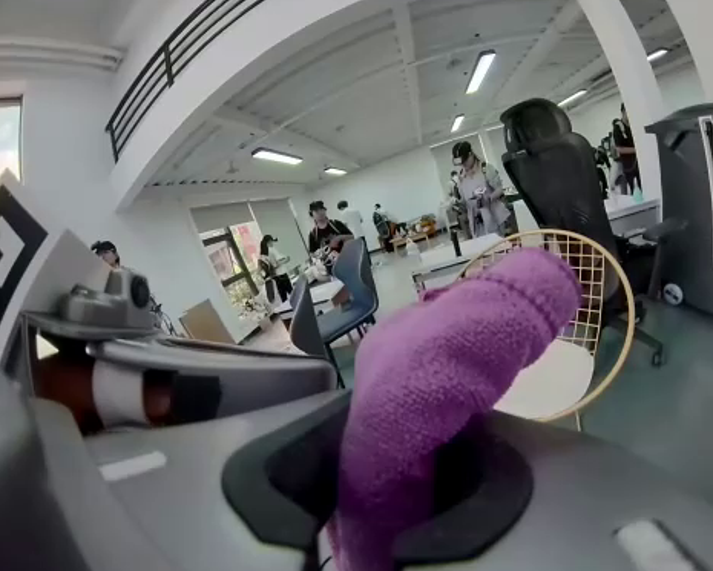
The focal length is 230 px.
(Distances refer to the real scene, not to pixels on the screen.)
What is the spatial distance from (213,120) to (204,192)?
2.308 metres

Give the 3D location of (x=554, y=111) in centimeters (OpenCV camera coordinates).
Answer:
(58.3, -53.2, 44.6)

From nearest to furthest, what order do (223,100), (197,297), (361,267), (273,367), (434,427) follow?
(434,427)
(273,367)
(361,267)
(223,100)
(197,297)

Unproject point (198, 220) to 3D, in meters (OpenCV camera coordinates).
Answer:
(-2.858, -1.144, 3.728)

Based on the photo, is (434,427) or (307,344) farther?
(307,344)

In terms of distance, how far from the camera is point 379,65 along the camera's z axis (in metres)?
1.941

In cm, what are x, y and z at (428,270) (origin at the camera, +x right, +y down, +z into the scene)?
(47.3, -9.6, 147.1)

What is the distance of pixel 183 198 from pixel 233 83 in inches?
109.42

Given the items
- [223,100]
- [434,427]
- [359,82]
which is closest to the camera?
[434,427]

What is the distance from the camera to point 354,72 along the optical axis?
79.30 inches

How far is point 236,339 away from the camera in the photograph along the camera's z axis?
12.777ft

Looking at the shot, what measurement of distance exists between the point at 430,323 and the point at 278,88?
9.607 ft

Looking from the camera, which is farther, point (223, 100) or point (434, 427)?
point (223, 100)

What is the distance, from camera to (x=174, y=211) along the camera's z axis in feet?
10.448

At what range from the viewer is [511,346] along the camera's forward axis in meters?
0.057

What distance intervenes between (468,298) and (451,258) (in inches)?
58.94

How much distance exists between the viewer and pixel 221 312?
3.744 m

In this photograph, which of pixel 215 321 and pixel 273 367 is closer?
pixel 273 367

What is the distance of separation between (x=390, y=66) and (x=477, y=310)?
3.090 m

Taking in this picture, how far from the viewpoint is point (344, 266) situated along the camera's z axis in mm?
1398

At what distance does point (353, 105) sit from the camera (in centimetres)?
288.2

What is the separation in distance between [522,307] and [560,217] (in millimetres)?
1008

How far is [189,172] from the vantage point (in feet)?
10.032
